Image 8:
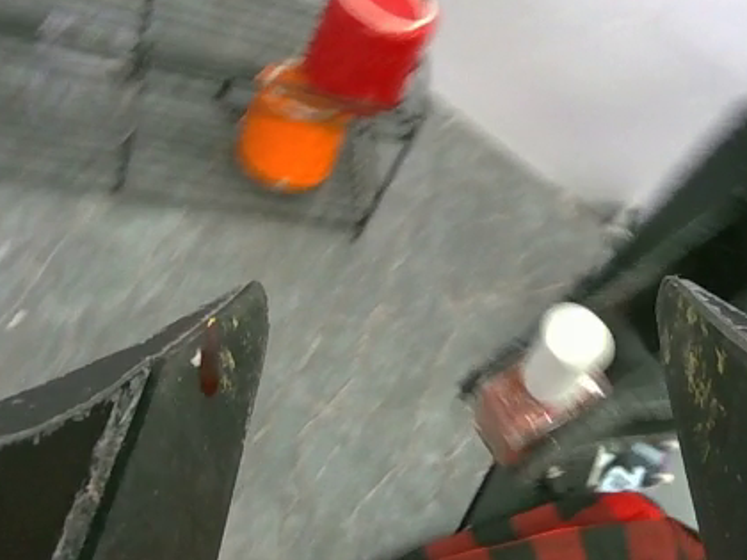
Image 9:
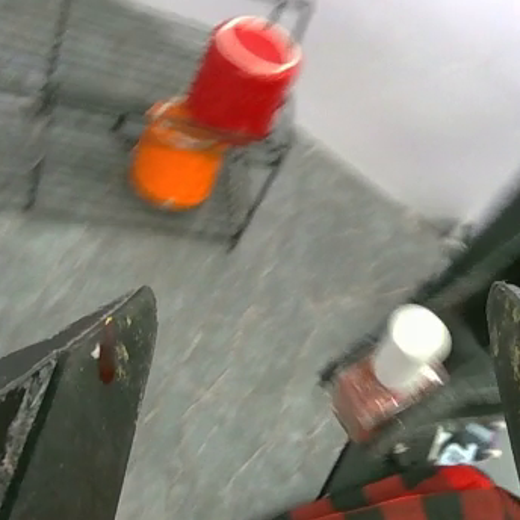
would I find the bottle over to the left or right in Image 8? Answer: right
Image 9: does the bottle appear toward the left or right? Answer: right
